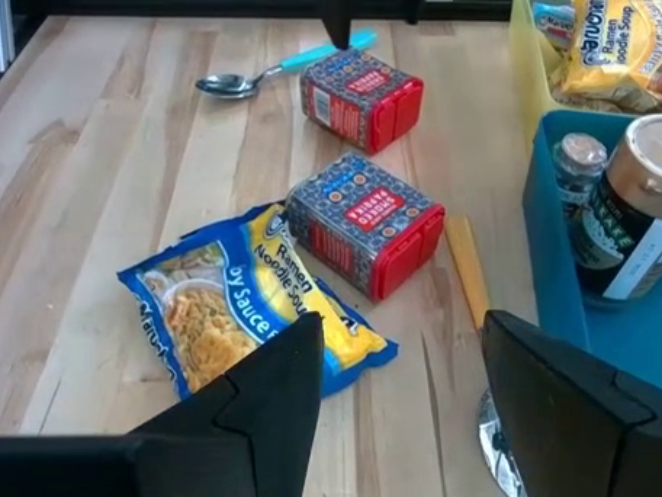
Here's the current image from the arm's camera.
Left or right: where is the tin at (x=363, y=221) relative to the jaws?

left

Should the end effector go left or right so it's aligned with the packet at (x=224, y=288)?

left

In the approach direction, what's the distance between the fingertips and the tin at (x=363, y=221)? I need it in m.

0.183

Would moving the gripper 0.35 meters in its pointing direction leave it still before the packet at (x=224, y=288)? Write 1 for yes and 0 for no.

0

